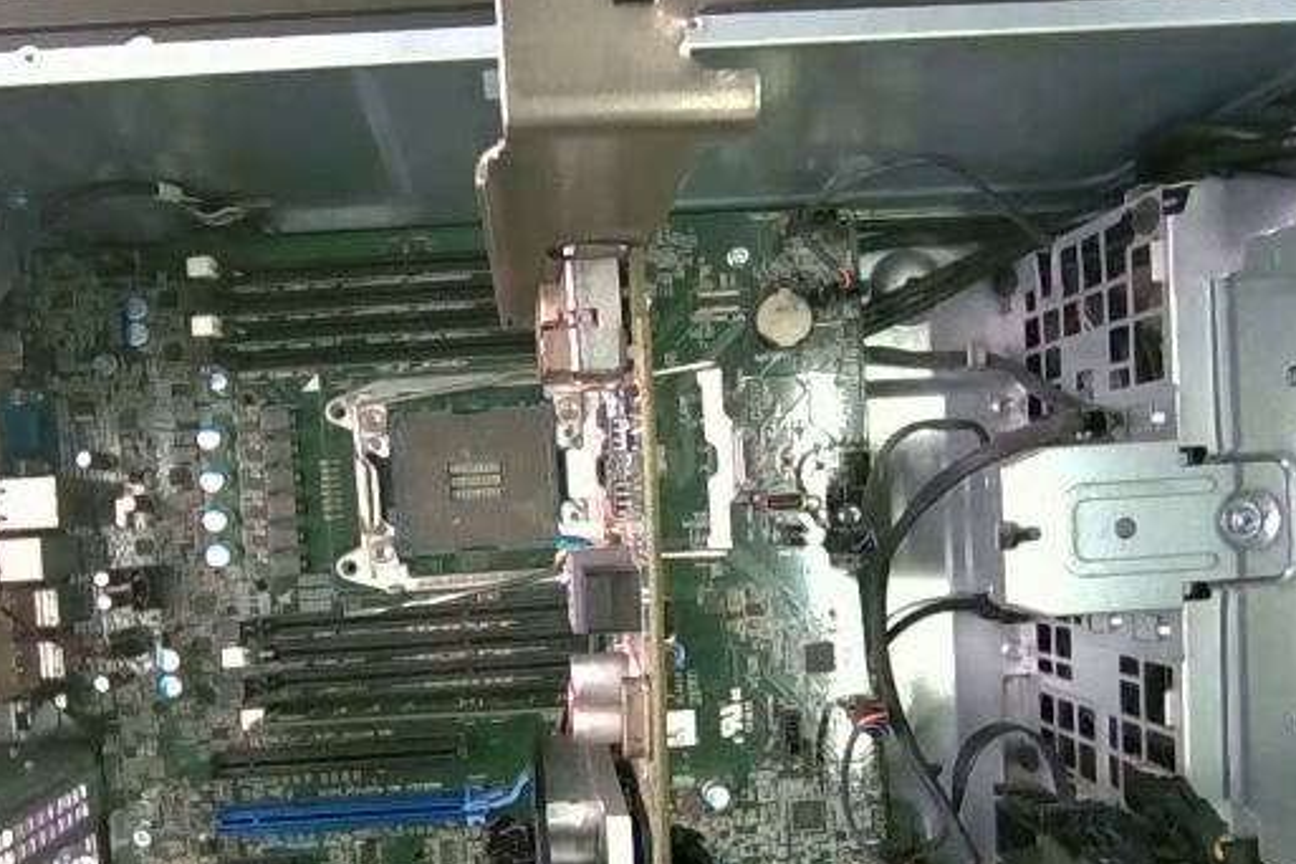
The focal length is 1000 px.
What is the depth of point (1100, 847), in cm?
28.8
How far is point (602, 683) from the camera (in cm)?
14.1
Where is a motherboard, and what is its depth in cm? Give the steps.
Pixel: (327, 496)
Opposite edges: (0, 632), (851, 565)
Span in pixels = sqrt((851 - 0)^2 + (632 - 565)^2) = 854 px
Physical span ≈ 29.8 cm
Distance from the camera = focal length * physical span / span in pixels = 1000 * 29.8 / 854 = 34.9 cm
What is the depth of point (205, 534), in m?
0.355
